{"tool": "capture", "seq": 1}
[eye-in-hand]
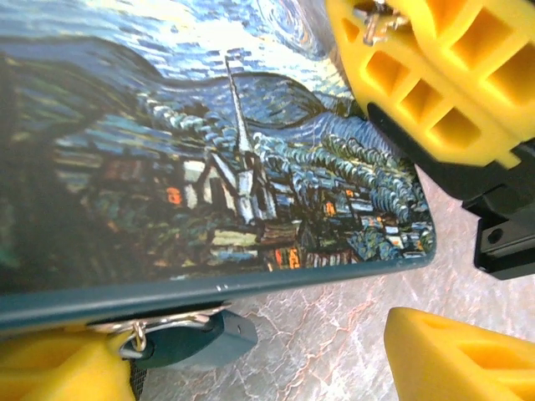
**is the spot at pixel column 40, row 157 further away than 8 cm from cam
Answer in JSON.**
{"value": false}

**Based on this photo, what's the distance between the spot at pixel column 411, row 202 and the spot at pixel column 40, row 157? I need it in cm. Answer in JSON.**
{"value_cm": 9.2}

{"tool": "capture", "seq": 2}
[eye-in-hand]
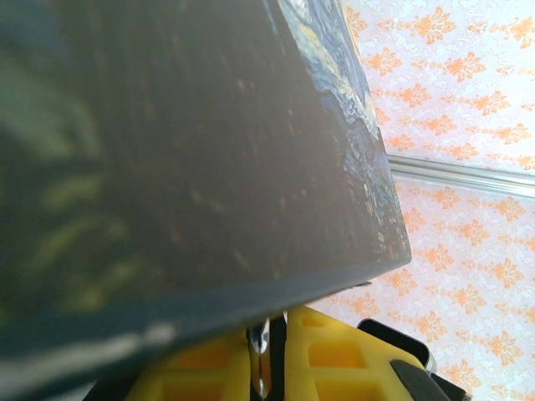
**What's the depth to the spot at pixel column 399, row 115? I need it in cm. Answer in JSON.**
{"value_cm": 66.2}

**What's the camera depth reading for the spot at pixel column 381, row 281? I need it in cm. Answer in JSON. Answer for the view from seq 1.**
{"value_cm": 20.8}

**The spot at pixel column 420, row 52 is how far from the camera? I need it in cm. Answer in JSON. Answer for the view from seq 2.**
{"value_cm": 52.3}

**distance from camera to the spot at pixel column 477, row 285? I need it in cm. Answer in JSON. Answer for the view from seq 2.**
{"value_cm": 64.9}

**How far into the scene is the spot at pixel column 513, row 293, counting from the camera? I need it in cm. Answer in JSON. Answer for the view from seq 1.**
{"value_cm": 36.4}

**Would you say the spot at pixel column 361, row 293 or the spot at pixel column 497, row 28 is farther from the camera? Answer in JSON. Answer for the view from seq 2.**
{"value": "spot at pixel column 361, row 293"}

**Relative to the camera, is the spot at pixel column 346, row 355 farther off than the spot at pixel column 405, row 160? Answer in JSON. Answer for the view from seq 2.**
{"value": false}

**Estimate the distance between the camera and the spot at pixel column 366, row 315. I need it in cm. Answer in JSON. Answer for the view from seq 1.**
{"value_cm": 18.6}

